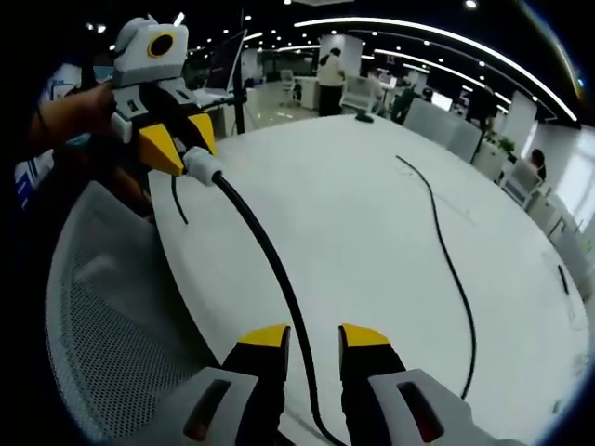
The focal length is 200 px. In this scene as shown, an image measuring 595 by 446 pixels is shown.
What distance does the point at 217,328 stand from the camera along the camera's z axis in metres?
0.201

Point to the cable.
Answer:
[276, 264]

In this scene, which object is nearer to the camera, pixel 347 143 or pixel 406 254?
pixel 406 254

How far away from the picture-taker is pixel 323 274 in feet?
0.878

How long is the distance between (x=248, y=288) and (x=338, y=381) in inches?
6.38

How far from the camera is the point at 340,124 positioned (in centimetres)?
77.0

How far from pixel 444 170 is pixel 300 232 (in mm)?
633

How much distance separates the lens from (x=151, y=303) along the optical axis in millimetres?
189

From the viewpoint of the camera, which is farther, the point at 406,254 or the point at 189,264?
the point at 406,254

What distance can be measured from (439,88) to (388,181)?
12.143ft

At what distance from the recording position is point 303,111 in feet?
12.299

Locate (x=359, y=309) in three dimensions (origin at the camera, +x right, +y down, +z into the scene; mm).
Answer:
(69, 101, 234)

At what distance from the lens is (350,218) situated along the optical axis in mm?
349

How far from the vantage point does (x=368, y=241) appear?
1.037 ft

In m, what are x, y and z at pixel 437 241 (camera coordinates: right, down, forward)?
(0.260, 0.019, 0.328)

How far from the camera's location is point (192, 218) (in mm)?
321

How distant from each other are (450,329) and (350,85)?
3.320 meters

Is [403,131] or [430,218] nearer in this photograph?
[430,218]
